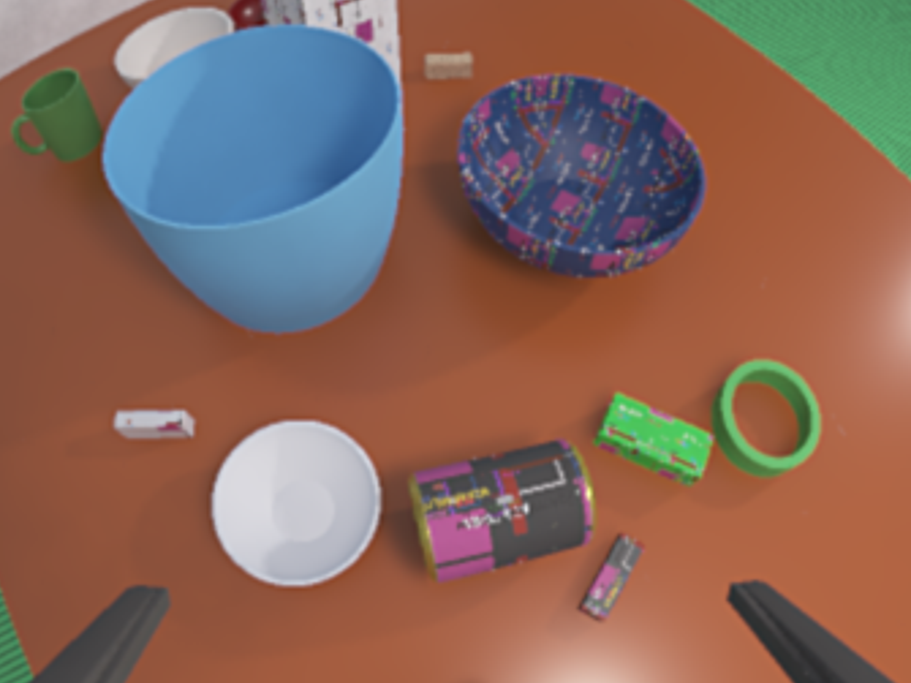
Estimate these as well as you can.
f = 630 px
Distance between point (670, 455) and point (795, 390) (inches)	5.4
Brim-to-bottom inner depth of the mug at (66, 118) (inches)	3.1
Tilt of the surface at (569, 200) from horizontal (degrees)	0
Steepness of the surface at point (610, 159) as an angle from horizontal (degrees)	44
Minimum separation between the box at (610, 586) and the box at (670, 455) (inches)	2.2
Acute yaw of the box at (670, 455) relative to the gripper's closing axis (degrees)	27
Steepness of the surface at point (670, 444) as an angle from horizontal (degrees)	1
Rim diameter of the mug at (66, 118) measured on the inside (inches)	2.6
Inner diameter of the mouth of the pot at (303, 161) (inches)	8.3
